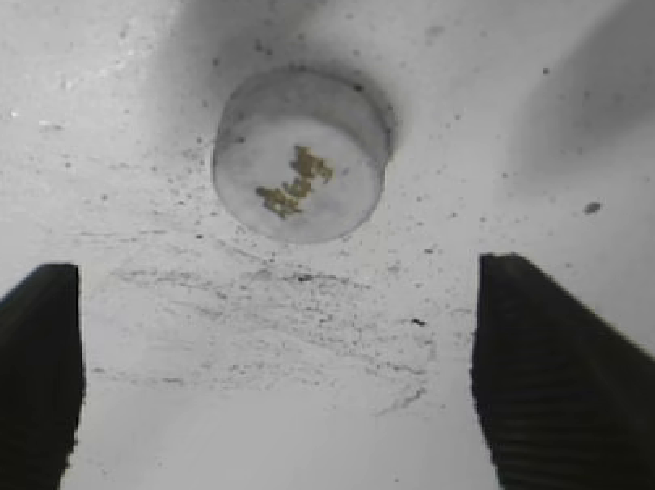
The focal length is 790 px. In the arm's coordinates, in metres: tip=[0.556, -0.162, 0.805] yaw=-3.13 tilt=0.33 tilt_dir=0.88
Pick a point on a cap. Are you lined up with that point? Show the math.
Cap: at (301, 157)
Spot straight below the gripper: (303, 232)
Offset right in the image: about -0.001 m
Offset up in the image: about 0.016 m
Image right, in the arm's axes = (cos(yaw), sin(yaw)) = (cos(-3.13), sin(-3.13)) = (-1.000, -0.012)
Image up, in the arm's axes = (-sin(yaw), cos(yaw)) = (0.012, -1.000)
Move = offset right * image right + offset up * image up = -0.001 * (-1.000, -0.012) + 0.016 * (0.012, -1.000) = (0.001, -0.016) m
New position = tip + move = (0.556, -0.162) + (0.001, -0.016) = (0.557, -0.178) m
Length of the move = sqrt(0.001^2 + (-0.016)^2) = 0.016 m
Lined up (within 0.02 m)? 0.016 < 0.02, so yes
